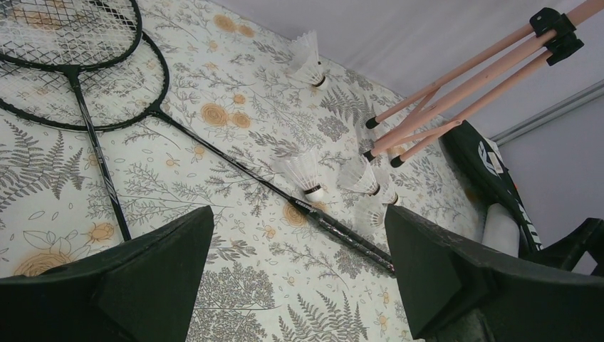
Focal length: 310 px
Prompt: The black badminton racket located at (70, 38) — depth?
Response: 37.3 centimetres

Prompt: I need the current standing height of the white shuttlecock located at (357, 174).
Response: 5.1 centimetres

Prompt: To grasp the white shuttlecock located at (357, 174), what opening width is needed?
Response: 5.7 centimetres

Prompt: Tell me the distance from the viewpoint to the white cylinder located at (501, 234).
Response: 62.5 centimetres

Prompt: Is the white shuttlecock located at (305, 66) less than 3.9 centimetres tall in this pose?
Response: no

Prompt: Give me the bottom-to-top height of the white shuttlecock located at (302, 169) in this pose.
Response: 5.6 centimetres

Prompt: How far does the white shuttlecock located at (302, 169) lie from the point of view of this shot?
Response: 43.1 centimetres

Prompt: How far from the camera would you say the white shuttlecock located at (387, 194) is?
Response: 51.8 centimetres

